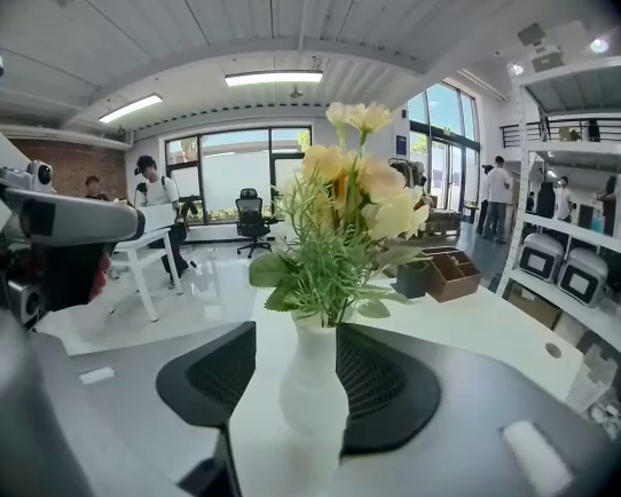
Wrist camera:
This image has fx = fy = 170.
For this image, determine the depth of the white vase at pixel (x=312, y=391). I need it in feet. Answer in JSON.
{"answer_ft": 0.8}

How far is the white vase at pixel (x=312, y=391) away from point (x=329, y=86) in feet? Answer in JSON.
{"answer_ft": 11.2}

How far are point (x=311, y=118) and point (x=154, y=223) from each other in feet? Answer in JSON.
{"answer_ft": 11.0}

Find the distance between point (x=154, y=223) and the camera. I need it in feet. Answer in JSON.
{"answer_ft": 4.5}

Find the depth of point (x=327, y=127). I need it in feet. Answer in JSON.
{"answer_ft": 10.2}

